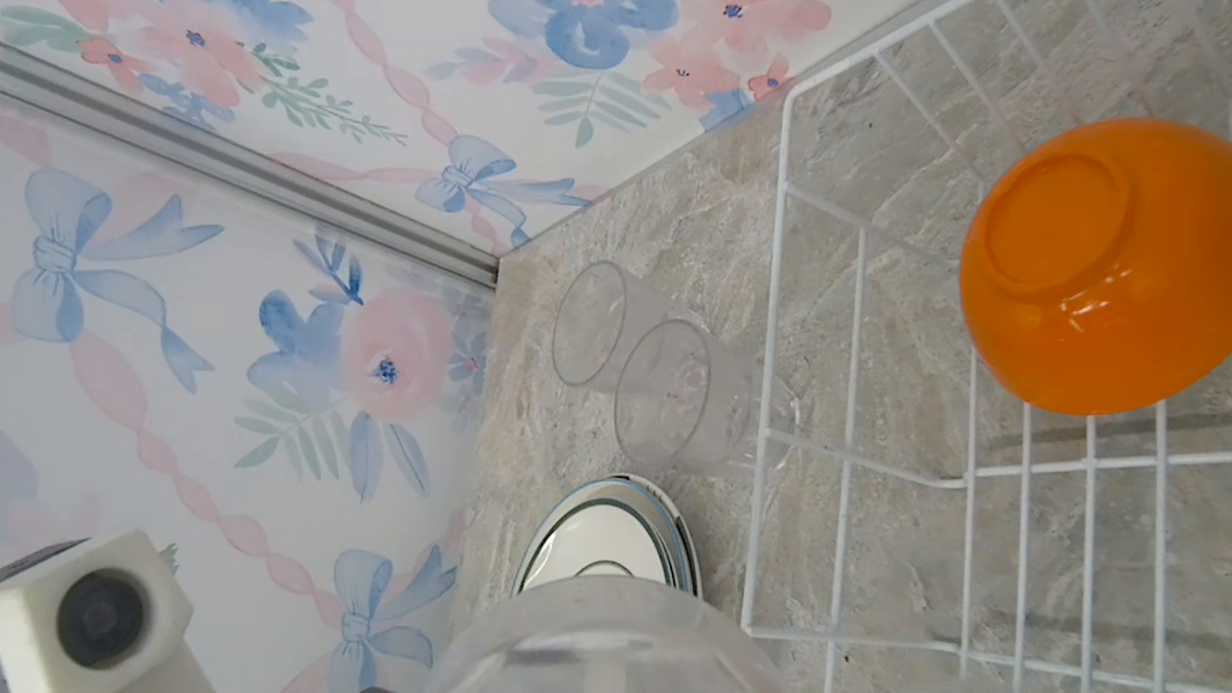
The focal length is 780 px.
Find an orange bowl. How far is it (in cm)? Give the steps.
Position in the image: (1122, 271)
Edge pixels: (1079, 127), (1169, 398)
Size in pixels = √((1169 - 1079)² + (398 - 127)²) = 286 px
Actual size ≈ 10.3 cm
Distance from the camera = focal length · actual size / size in pixels = 780 · 10.3 / 286 = 28.1 cm
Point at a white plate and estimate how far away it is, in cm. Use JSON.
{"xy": [604, 540], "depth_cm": 55.0}
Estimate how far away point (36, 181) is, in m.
0.669
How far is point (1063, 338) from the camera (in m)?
0.300
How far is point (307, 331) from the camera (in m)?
0.797
